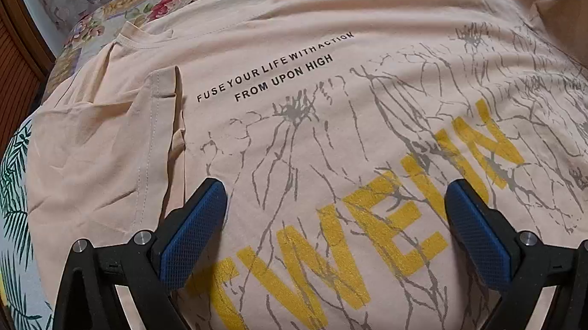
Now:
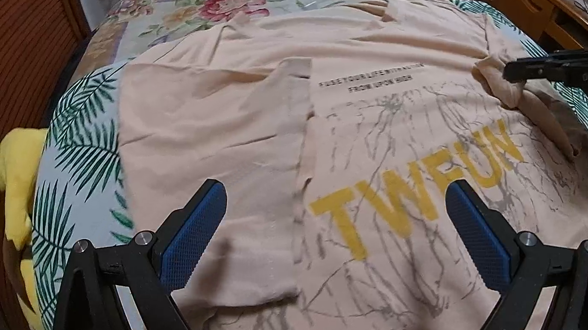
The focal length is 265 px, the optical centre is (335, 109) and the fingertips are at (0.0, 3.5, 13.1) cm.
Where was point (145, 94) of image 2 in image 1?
[43, 148]
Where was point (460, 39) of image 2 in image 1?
out of view
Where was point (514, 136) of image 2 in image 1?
[505, 123]
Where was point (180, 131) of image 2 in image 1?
[64, 192]
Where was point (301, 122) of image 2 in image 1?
[163, 164]
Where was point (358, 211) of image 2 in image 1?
[244, 295]
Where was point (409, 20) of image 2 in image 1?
out of view
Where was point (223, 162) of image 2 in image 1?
[93, 230]
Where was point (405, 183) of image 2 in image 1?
[312, 249]
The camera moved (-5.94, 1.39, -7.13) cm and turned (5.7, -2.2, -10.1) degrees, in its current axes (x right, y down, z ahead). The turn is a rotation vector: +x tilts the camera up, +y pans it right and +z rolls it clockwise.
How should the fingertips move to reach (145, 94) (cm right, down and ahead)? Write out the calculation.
Match in image 1: (43, 148)
Lens distortion: too large to triangulate
Depth by eye ~ 18.8 cm
Right of the camera ~ -16.7 cm
Down from the camera ~ -1.4 cm
Offset = (right, down, depth) - fingertips = (-16.7, -1.4, 18.8) - (0.0, 3.5, 13.1) = (-16.7, -4.9, 5.7) cm
Between the fingers? no
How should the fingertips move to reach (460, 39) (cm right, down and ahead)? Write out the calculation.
Match in image 1: out of view, so can't triangulate
Depth by eye ~ 27.5 cm
Right of the camera ~ 14.5 cm
Down from the camera ~ -8.2 cm
Offset = (right, down, depth) - fingertips = (14.5, -8.2, 27.5) - (0.0, 3.5, 13.1) = (14.5, -11.7, 14.4) cm
Between the fingers? no
